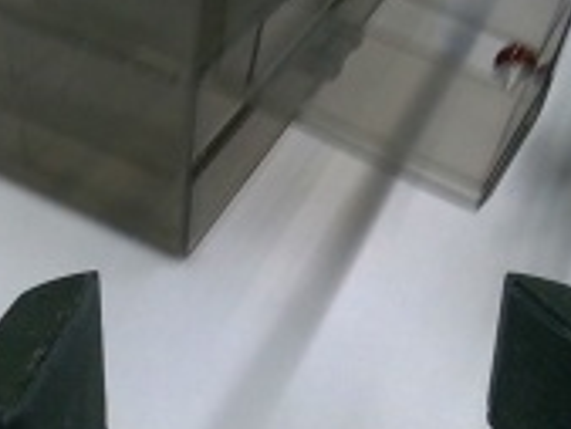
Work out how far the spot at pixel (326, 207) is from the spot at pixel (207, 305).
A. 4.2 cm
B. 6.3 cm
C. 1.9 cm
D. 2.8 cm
B. 6.3 cm
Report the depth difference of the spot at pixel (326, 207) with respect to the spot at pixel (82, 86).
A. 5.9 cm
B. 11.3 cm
A. 5.9 cm
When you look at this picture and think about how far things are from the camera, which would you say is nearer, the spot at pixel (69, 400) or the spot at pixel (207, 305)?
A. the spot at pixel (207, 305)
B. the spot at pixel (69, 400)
B. the spot at pixel (69, 400)
